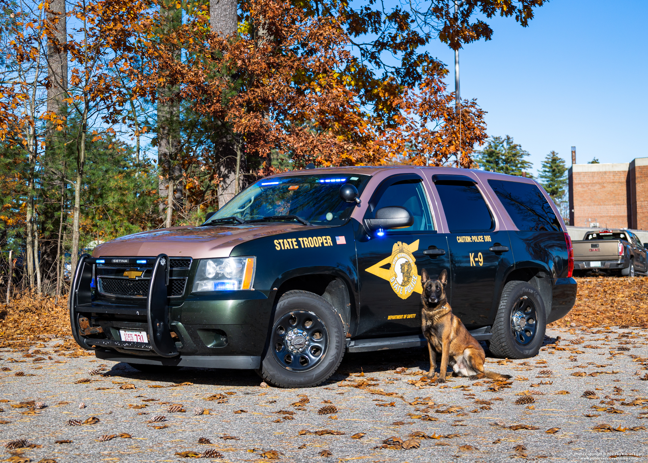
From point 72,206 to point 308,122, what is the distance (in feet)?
18.1

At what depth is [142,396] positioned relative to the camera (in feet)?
19.1

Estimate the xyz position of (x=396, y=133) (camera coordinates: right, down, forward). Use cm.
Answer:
(180, -244, 1709)

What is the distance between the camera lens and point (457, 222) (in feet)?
24.8

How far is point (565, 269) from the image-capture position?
346 inches

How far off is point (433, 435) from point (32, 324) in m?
8.62

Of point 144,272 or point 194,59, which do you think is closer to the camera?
point 144,272

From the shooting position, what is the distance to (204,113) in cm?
1375

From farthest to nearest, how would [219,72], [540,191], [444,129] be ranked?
[444,129] > [219,72] > [540,191]

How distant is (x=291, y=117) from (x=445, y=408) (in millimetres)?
9979

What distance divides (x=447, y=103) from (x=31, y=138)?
938cm

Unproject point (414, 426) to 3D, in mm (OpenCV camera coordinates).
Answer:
(644, 1384, 4898)

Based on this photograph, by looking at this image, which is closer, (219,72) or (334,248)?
(334,248)

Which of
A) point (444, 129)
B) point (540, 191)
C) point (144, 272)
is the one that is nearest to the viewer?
point (144, 272)

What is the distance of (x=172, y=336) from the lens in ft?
19.1

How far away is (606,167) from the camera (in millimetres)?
70062

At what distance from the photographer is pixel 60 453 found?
4.09 meters

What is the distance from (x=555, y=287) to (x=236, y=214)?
4130mm

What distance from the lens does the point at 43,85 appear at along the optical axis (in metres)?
13.8

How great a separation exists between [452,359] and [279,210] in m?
2.30

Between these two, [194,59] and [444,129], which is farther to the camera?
[444,129]

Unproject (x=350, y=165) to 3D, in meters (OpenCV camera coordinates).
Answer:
(0.51, -1.29, 13.57)

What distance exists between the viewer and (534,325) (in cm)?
834
